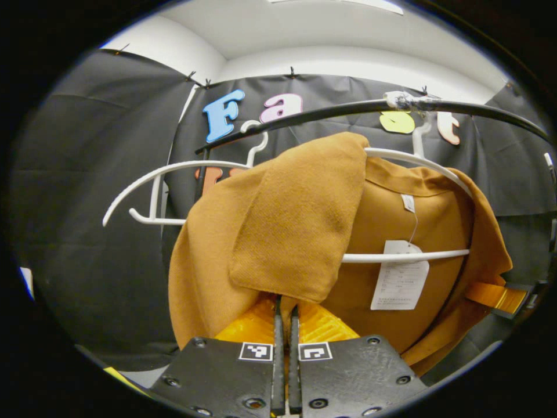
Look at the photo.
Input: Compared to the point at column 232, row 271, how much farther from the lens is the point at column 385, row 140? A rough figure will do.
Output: approximately 0.54 m
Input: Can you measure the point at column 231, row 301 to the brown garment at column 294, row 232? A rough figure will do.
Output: approximately 0.06 m
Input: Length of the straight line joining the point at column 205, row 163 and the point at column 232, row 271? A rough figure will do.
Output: approximately 0.17 m
